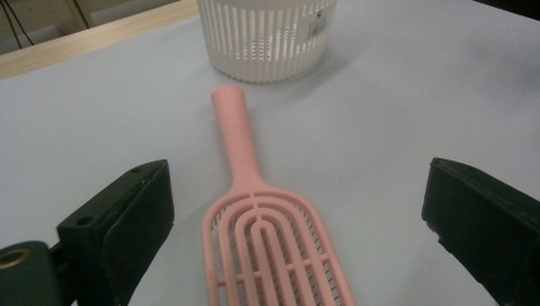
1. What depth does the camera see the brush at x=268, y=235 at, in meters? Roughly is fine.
About 0.16 meters
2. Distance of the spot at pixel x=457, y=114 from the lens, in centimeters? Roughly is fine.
About 29 centimeters
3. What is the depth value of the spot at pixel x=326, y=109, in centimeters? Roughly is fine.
About 28 centimeters
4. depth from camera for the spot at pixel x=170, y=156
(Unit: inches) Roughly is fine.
About 9 inches
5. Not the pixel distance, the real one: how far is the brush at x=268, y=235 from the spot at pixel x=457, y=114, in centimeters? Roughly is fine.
About 25 centimeters
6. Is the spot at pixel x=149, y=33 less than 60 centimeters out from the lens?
Yes
